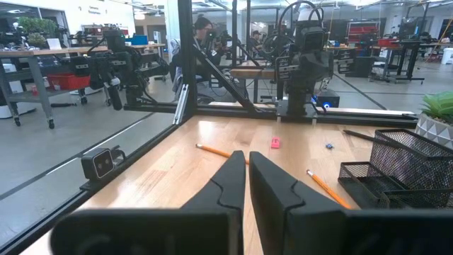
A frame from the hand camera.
In the picture, is moving to the pencil @ (308, 172) from the centre a move towards or away from the left edge?
Answer:
away from
Counting everything to the gripper's right as seen by the camera, is the pencil @ (308, 172) one of the things counted?
Answer:
yes
